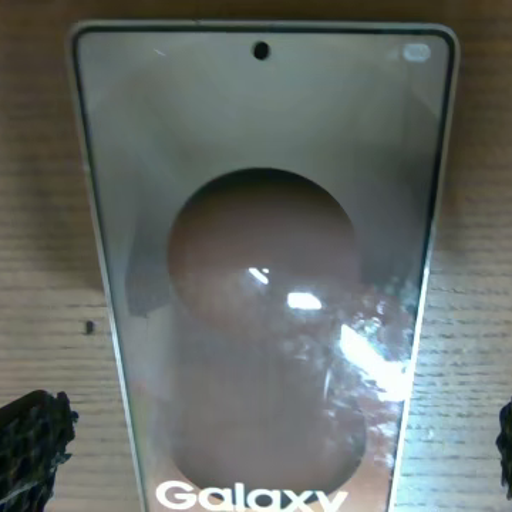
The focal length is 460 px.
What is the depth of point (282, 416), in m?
0.126
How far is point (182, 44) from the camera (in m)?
0.089
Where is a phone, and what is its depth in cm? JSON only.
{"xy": [265, 125], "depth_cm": 9.5}
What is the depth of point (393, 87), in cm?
9.2
